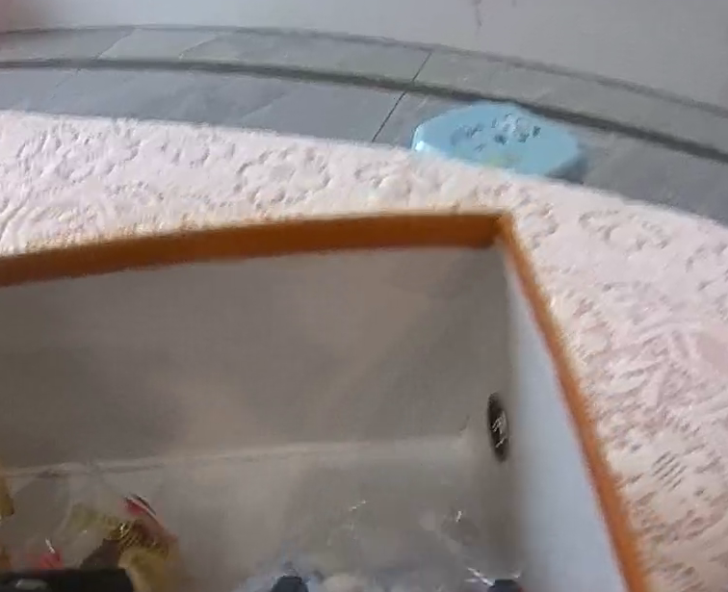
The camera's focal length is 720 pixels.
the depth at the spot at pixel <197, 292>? Roughly 22.7 cm.
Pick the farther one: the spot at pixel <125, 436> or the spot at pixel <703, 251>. The spot at pixel <703, 251> lies farther out.
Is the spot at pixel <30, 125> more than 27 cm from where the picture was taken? Yes
